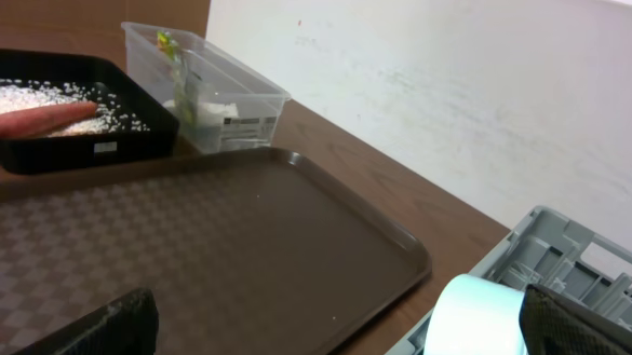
forward distance from fingertips along the approach axis to the black tray seen at (46,153) = 0.261 metres.
L/R offset from the gripper to the black tray seen at (46,153) = 0.302 metres to the left.
